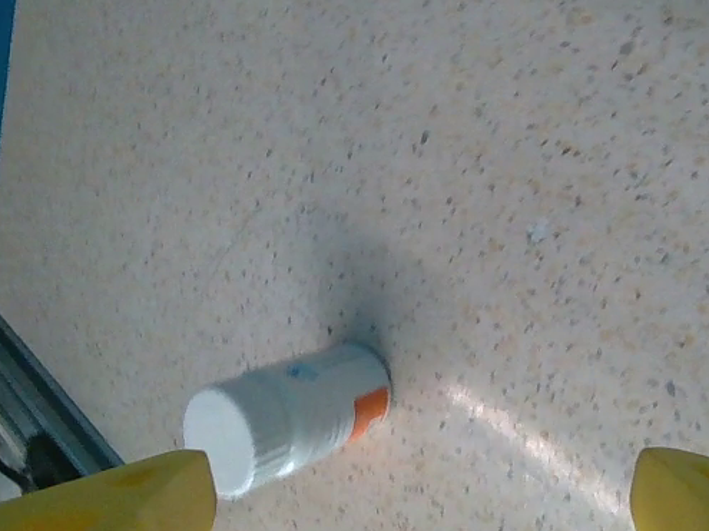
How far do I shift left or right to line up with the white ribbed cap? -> Left: 6.1 centimetres.
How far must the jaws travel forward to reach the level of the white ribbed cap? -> Roughly 8.1 centimetres.
